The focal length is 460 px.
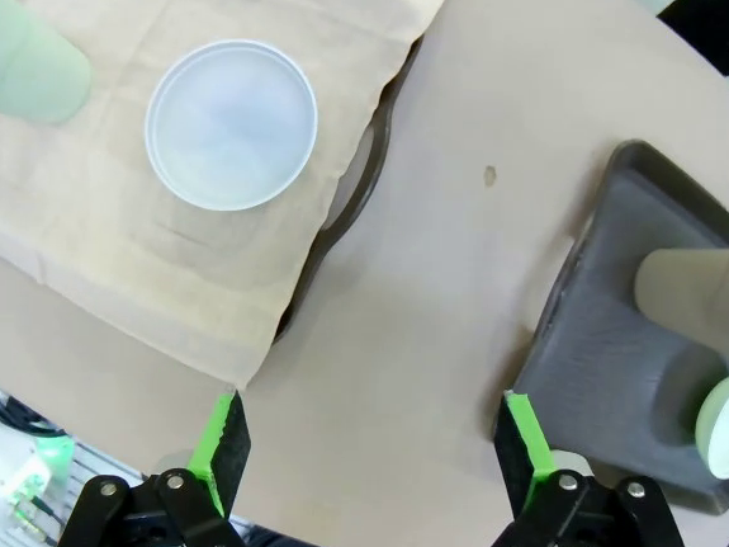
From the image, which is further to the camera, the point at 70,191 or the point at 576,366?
the point at 576,366

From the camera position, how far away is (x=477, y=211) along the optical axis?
348 millimetres

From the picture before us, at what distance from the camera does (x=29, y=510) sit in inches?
17.24

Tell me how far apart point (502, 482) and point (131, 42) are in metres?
0.496

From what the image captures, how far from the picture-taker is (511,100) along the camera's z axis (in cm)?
33.9

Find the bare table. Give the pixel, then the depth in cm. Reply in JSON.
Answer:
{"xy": [463, 283], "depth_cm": 35.3}

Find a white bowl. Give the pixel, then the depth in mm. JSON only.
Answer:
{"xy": [232, 123], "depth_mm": 316}

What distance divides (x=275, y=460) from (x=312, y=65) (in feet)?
1.036

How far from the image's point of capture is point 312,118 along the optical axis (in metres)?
0.281

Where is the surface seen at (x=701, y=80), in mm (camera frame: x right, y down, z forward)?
(340, -197, 347)

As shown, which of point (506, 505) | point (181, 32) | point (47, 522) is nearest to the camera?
point (181, 32)

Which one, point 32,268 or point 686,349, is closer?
point 32,268

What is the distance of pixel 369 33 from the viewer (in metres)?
0.309

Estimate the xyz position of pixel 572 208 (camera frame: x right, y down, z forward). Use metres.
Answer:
(0.172, -0.054, 0.352)

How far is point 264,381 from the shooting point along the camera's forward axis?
0.353 meters

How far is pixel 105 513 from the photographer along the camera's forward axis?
0.254 feet

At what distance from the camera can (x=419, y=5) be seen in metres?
0.300

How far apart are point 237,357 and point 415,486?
0.624 feet

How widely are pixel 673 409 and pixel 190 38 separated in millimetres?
554
